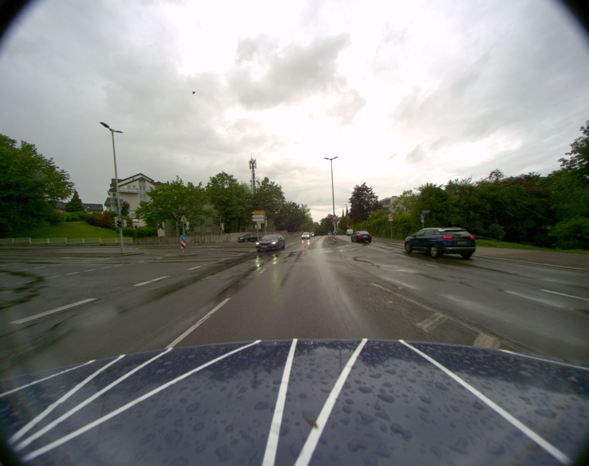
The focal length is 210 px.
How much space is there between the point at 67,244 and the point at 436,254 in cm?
4377

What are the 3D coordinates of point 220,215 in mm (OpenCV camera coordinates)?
(-15307, -4055, 42375)

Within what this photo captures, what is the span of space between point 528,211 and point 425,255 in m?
21.9

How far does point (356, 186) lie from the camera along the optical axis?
64.8 m

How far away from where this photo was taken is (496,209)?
76.4ft

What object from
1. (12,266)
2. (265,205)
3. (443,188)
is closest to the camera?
(12,266)

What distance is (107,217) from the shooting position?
158 feet

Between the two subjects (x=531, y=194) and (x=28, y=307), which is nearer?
(x=28, y=307)

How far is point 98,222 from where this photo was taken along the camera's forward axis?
155 feet

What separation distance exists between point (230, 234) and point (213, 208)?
10.8 m

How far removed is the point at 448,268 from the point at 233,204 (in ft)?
121

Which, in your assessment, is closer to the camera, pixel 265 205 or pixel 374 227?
pixel 374 227

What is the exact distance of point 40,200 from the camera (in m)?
32.1

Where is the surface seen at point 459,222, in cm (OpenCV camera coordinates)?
(1849, -142, 2337)

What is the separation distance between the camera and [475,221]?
2421 cm

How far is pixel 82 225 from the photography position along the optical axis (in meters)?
44.2

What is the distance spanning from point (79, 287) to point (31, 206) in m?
47.6

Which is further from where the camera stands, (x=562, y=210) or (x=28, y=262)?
(x=562, y=210)

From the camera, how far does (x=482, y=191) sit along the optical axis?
899 inches

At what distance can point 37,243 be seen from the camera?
28580 millimetres

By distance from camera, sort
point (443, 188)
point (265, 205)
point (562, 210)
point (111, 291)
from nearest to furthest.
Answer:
point (111, 291)
point (443, 188)
point (562, 210)
point (265, 205)

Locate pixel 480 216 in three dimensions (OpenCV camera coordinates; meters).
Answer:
(21.19, -2.19, 23.66)

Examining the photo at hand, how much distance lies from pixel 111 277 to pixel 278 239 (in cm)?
1205
